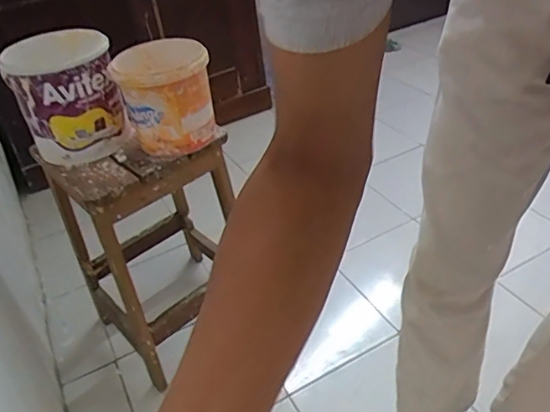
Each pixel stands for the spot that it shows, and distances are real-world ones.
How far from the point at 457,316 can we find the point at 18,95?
762 mm

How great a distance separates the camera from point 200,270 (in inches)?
53.49

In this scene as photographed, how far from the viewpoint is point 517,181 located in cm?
56.7

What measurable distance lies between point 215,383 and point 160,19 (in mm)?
1609

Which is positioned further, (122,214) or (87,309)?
(87,309)

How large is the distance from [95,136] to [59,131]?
0.06 metres

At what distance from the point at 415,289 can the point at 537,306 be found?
81.4 centimetres

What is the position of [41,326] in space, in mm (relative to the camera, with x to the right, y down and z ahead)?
(-574, 296, 1237)

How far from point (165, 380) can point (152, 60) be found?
636 mm

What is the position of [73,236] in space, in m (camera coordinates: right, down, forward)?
(-0.429, 0.065, 1.071)

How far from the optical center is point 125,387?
109.9cm

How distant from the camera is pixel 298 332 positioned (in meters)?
0.33

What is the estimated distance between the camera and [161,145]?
0.87 metres

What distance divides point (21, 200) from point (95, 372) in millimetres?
763

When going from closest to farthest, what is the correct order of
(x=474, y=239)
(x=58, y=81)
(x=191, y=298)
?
(x=474, y=239), (x=58, y=81), (x=191, y=298)

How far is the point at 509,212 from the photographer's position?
59.7 cm

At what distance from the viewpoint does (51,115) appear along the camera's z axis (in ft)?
2.75

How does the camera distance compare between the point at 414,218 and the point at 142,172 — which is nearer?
the point at 142,172

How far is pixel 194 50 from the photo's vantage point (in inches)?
33.47

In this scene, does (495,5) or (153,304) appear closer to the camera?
(495,5)

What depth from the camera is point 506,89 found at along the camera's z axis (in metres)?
0.52

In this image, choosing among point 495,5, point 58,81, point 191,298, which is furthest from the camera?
point 191,298

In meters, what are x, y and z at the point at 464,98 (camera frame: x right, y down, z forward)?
(0.211, -0.120, 0.561)
